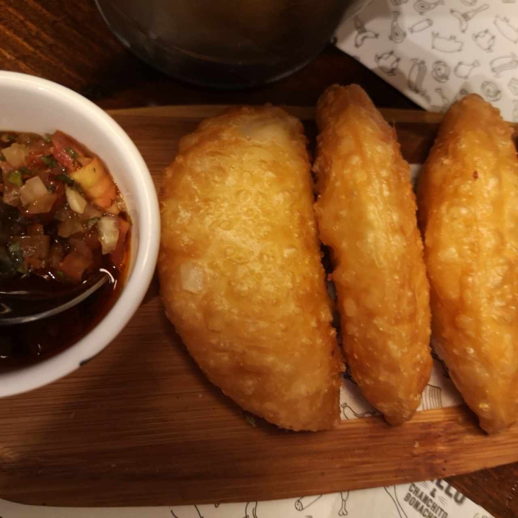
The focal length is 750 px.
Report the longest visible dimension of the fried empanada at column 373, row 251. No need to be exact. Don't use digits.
thirteen centimetres

